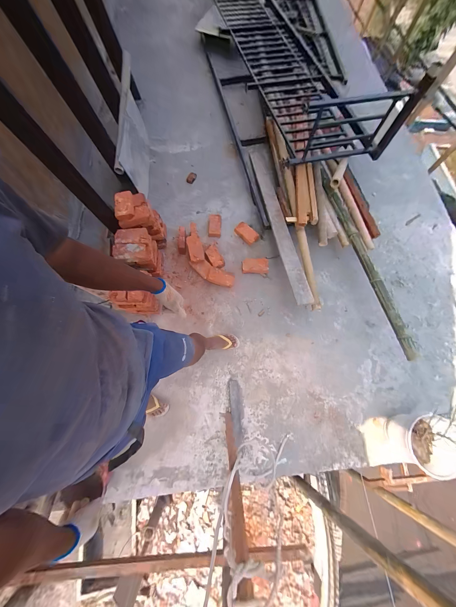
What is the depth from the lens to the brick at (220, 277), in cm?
161.2
